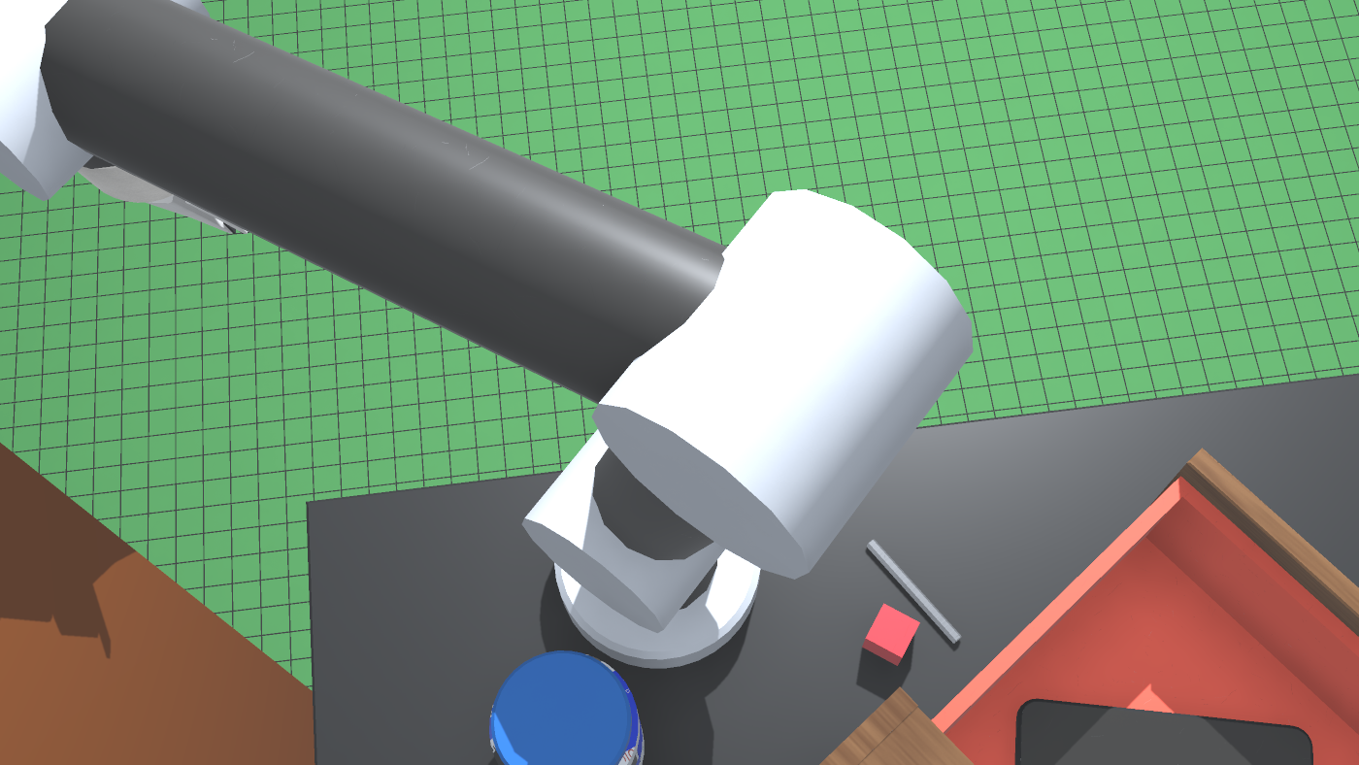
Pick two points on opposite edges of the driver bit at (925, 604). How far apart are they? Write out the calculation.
Physical size: about 8.2 cm
Opposite edges: (869, 541), (957, 640)
Size in the image = sqrt((957 - 869)^2 + (640 - 541)^2) = 132 px
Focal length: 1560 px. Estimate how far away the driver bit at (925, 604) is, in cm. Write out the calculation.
Depth = focal length * physical size / size in the image = 1560 * 8.2 / 132 = 96.9 cm
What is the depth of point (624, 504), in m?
0.74
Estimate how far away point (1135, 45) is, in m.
2.09
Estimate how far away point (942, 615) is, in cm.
98.2
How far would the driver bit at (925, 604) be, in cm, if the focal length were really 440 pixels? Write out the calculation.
Depth = focal length * physical size / size in the image = 440 * 8.2 / 132 = 27.3 cm
